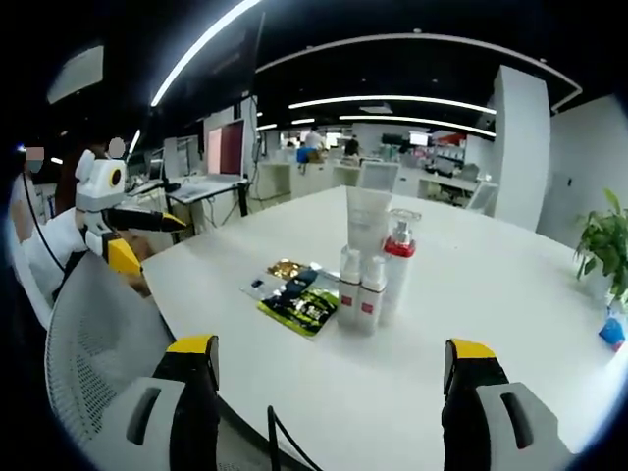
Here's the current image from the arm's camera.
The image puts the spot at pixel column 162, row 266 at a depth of 41.4 cm.
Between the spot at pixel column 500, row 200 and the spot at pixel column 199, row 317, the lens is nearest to the spot at pixel column 199, row 317.
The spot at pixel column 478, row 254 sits 48.5 cm from the camera.
